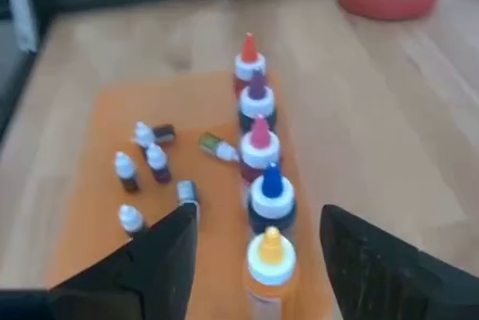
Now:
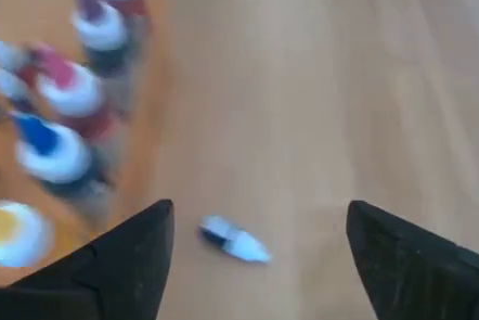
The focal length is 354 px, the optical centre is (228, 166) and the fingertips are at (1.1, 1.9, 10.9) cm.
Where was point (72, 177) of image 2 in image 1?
[288, 212]
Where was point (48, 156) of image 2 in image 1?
[275, 197]
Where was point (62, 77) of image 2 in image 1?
[263, 138]
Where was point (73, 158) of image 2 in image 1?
[289, 198]
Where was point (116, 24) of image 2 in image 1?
[272, 97]
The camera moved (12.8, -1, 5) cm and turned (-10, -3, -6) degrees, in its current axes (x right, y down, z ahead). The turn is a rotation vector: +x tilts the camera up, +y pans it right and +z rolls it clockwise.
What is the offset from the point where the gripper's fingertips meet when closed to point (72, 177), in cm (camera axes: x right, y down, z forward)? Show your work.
In image 1: (288, 212)
Lens distortion: small
Corrected for the turn = (288, 212) rotated by (10, 3, 6) degrees = (305, 157)
Disparity in x = 305 − 72 = 233 px
Pixels from centre = 305 − 228 = 77 px
Depth = (focal length × move right − pixels from centre × move ahead) / disparity = (354 × 12.8 − 77 × 5) / 233 = (4531.2 − 385) / 233 = 4146.2 / 233 = 17.8 cm
Right of the camera = (x − centre x) × depth / focal length = (72 − 228) × 17.8 / 354 = -7.8 cm
Down from the camera = (y − centre y) × depth / focal length = (177 − 166) × 17.8 / 354 = 0.6 cm
From the fingertips = (right, down, depth) − fingertips = (-7.8, 0.6, 17.8) − (1.1, 1.9, 10.9) = (-8.9, -1.3, 6.9) cm
Between the fingers? no
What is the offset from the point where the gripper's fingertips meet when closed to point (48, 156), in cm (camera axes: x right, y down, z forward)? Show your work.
In image 1: (275, 197)
Lens distortion: small
Corrected for the turn = (275, 197) rotated by (10, 3, 6) degrees = (294, 141)
Disparity in x = 294 − 48 = 246 px
Pixels from centre = 294 − 228 = 66 px
Depth = (focal length × move right − pixels from centre × move ahead) / disparity = (354 × 12.8 − 66 × 5) / 246 = (4531.2 − 330) / 246 = 4201.2 / 246 = 17.1 cm
Right of the camera = (x − centre x) × depth / focal length = (48 − 228) × 17.1 / 354 = -8.7 cm
Down from the camera = (y − centre y) × depth / focal length = (156 − 166) × 17.1 / 354 = -0.5 cm
From the fingertips = (right, down, depth) − fingertips = (-8.7, -0.5, 17.1) − (1.1, 1.9, 10.9) = (-9.8, -2.4, 6.2) cm
Between the fingers? no
